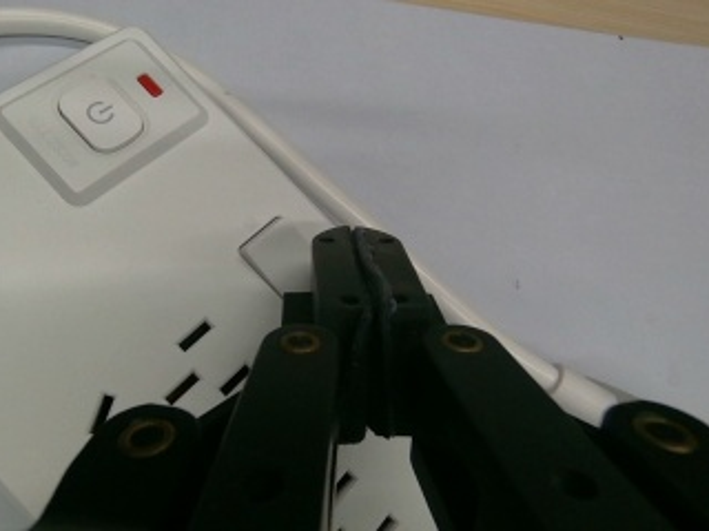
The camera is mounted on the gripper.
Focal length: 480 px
Please report the distance between the lens and the little red indicator located at (149, 85).
about 11.0 cm
Estimate how far from the lens the rounded white power button located at (103, 113) is.
about 10.4 cm
Camera-to-white plastic power strip located at (16, 275) range?
about 9.1 cm
Need depth of the small pale square panel located at (278, 251) from the camera.
about 11.0 cm
The spot at pixel (581, 251) is how far from the camera?
about 17.1 cm
Quick sanity check: the spot at pixel (379, 144) more than 30 cm out from the camera? (yes/no)
no
